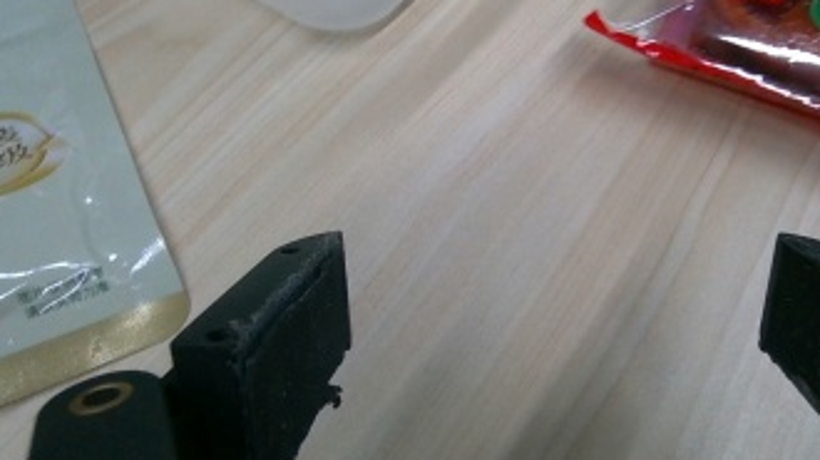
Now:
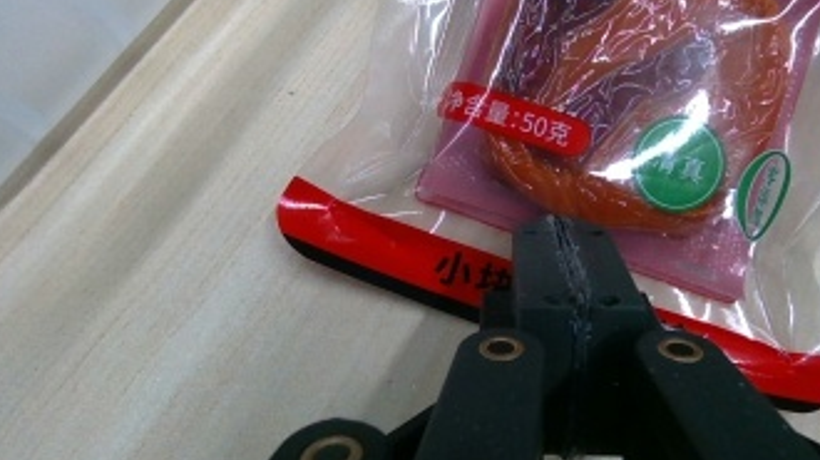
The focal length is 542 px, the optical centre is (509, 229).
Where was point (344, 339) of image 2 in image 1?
[583, 123]
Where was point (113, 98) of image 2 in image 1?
out of view
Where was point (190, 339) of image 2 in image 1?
[490, 110]
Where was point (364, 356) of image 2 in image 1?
[596, 134]
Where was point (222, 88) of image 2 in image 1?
out of view
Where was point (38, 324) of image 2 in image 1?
[403, 91]
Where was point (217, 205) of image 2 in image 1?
[504, 44]
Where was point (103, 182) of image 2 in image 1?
[436, 24]
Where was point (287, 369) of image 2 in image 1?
[548, 134]
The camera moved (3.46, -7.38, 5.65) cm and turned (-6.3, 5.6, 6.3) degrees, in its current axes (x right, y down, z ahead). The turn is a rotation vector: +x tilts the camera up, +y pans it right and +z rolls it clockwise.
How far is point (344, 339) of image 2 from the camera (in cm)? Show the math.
Same point in image 1: (583, 123)
Lens distortion: small
Corrected for the turn = (583, 123) rotated by (6.3, -5.6, -6.3) degrees = (515, 56)
Disparity in y = 56 − 339 = -283 px
Pixels from centre = 56 − 229 = -173 px
Depth = (focal length × move down − pixels from centre × move ahead) ÷ disparity = (542 × (-7.38) − (-173) × 5.65) ÷ (-283) = (-3999.96 − (-977.45)) ÷ (-283) = -3022.51 ÷ (-283) = 10.7 cm
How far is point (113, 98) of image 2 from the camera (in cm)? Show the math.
Same point in image 1: out of view, so can't triangulate
Depth by eye ≈ 11.8 cm
